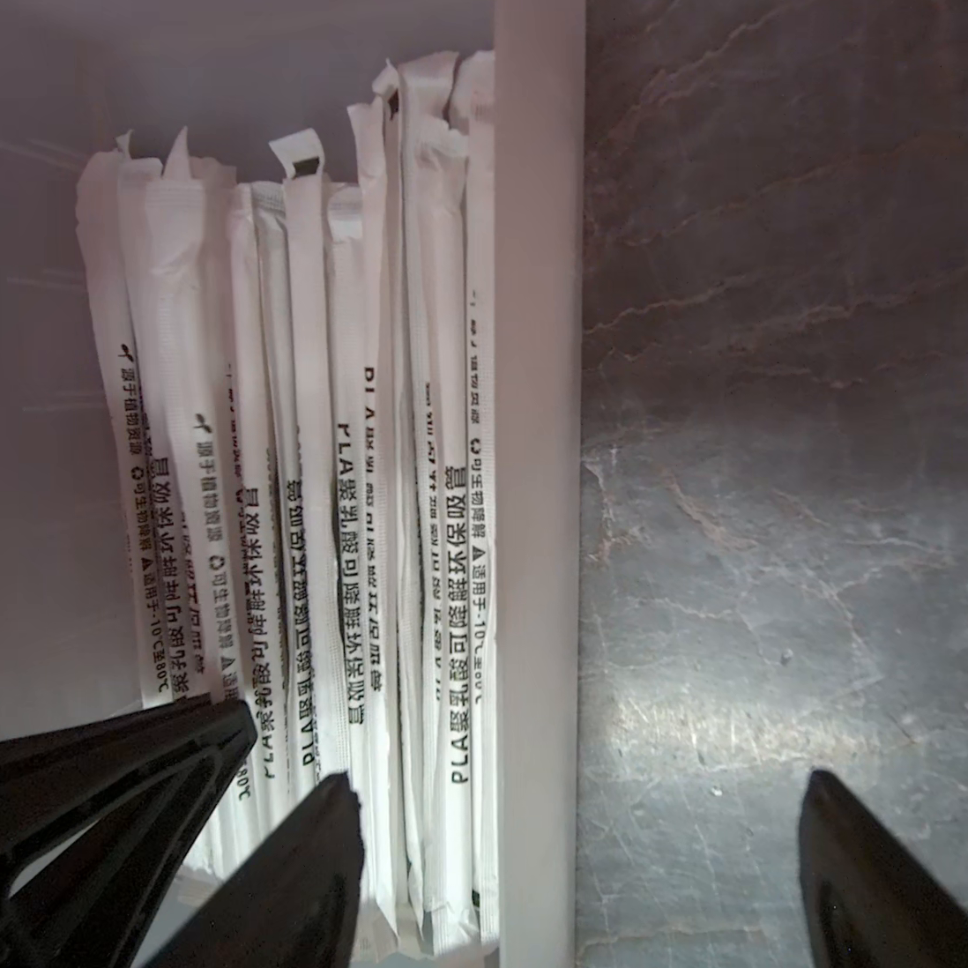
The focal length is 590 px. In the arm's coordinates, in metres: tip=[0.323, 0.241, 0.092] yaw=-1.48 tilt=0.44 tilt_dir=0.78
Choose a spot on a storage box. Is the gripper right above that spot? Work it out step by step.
Storage box: at (27, 55)
Spot straight below the gripper: (656, 628)
Offset right in the image ≈ -0.190 m
Offset up in the image ≈ 0.157 m
Image right, in the arm's axes = (cos(yaw), sin(yaw)) = (cos(-1.48), sin(-1.48)) = (0.091, -0.996)
Image up, in the arm's axes = (-sin(yaw), cos(yaw)) = (0.996, 0.091)
Move = offset right * image right + offset up * image up = -0.190 * (0.091, -0.996) + 0.157 * (0.996, 0.091) = (0.139, 0.204) m
Target = tip + move = (0.323, 0.241) + (0.139, 0.204) = (0.462, 0.445) m
Distance to move = sqrt(0.139^2 + 0.204^2) = 0.247 m
Lined up (within 0.02 m)? 0.247 >= 0.02, so no
